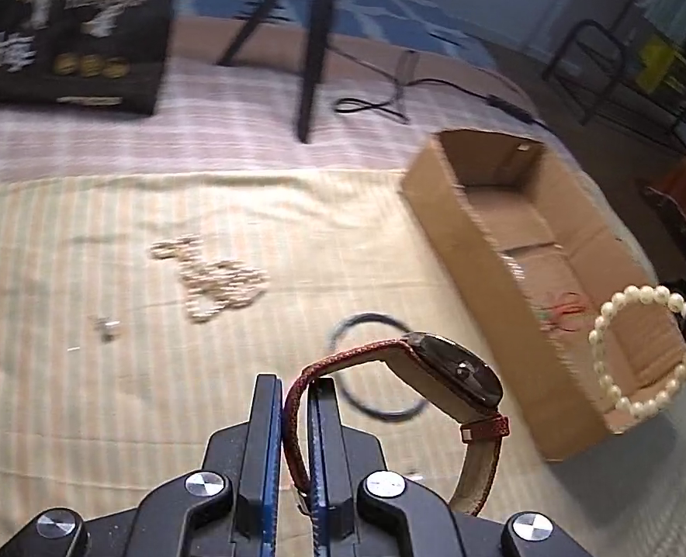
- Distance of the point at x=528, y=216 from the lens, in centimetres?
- 44.6 cm or so.
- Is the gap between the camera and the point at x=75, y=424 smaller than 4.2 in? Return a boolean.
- false
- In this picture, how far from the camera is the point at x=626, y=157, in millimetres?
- Somewhere near 1770 mm.
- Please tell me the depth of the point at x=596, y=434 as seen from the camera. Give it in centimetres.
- Roughly 25.3 cm from the viewpoint.
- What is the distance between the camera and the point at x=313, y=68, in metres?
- It's about 0.376 m away.
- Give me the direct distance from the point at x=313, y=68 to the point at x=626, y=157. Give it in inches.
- About 75.3 in, straight-line.
